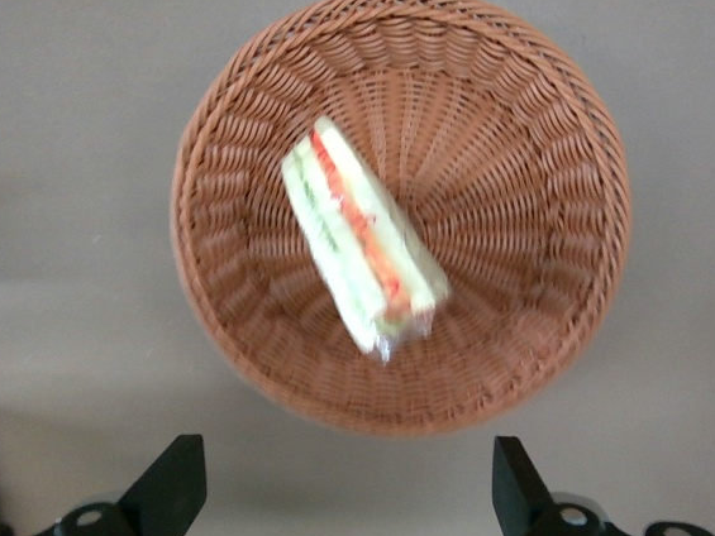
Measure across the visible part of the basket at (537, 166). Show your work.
Physical span ~ 28.6 cm
Edge pixels: (172, 210), (629, 210)
Span in pixels = 629 - 172 = 457 px
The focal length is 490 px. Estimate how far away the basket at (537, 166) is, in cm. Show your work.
Depth = focal length * physical span / span in pixels = 490 * 28.6 / 457 = 30.7 cm
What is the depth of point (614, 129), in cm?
28.7
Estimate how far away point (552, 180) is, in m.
0.337
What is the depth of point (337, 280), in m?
0.271
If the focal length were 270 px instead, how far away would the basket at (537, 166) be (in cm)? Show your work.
Depth = focal length * physical span / span in pixels = 270 * 28.6 / 457 = 16.9 cm
